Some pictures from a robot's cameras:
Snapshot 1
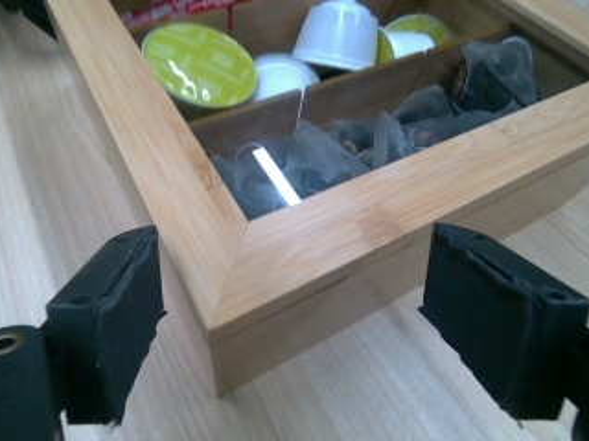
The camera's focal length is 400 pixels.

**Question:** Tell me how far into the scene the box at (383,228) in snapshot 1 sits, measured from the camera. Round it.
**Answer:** Around 12 centimeters.

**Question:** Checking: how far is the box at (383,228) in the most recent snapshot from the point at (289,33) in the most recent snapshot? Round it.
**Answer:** Around 15 centimeters.

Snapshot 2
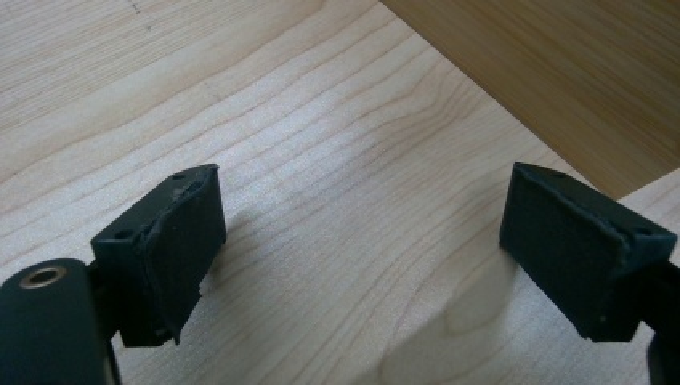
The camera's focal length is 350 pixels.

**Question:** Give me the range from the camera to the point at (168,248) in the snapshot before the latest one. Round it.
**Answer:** Around 11 centimeters.

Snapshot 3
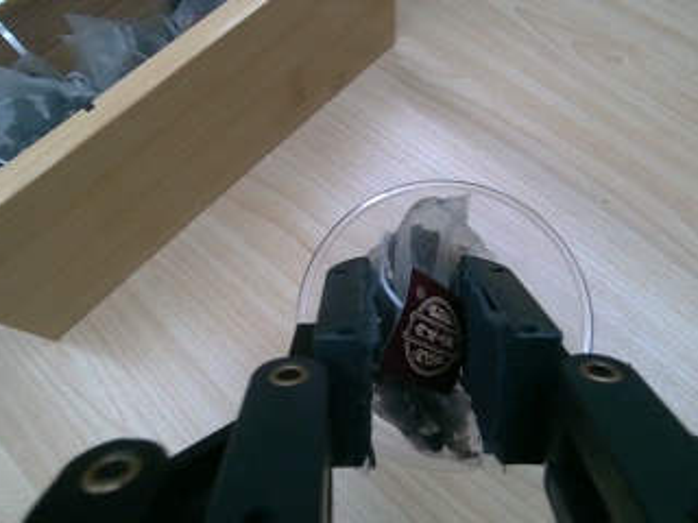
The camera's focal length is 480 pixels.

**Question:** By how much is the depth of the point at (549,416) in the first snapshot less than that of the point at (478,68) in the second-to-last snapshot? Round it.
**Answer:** 4 centimeters.

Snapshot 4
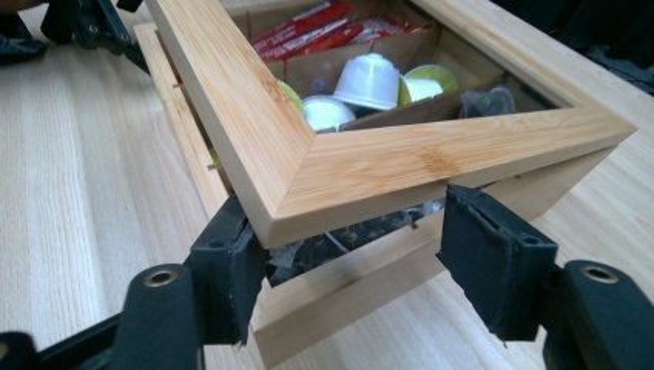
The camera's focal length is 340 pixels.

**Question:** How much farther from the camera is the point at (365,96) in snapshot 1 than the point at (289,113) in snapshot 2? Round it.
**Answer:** 7 centimeters.

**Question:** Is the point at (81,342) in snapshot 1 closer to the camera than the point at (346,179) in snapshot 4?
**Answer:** Yes.

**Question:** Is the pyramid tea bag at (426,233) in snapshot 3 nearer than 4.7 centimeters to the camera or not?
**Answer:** No.

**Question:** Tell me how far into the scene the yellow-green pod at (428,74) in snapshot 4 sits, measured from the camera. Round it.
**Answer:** Around 25 centimeters.

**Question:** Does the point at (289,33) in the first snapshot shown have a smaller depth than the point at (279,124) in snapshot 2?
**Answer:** No.

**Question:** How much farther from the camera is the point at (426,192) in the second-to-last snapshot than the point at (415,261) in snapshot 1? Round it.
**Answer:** 8 centimeters.

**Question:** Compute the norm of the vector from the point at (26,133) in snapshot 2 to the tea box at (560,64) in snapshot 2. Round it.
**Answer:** Around 16 centimeters.

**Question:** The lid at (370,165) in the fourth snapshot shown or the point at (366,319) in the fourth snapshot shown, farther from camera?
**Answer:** The point at (366,319) in the fourth snapshot shown.

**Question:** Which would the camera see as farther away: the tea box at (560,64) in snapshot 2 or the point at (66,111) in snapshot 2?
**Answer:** The point at (66,111) in snapshot 2.

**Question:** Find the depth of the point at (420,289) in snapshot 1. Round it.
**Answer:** Around 21 centimeters.

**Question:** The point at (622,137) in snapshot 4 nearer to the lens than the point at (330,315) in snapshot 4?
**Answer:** No.

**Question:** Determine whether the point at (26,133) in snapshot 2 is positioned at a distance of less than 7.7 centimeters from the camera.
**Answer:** No.

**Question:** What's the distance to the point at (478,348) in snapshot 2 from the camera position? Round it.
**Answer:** Around 9 centimeters.

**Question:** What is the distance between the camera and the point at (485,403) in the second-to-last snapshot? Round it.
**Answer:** Around 8 centimeters.

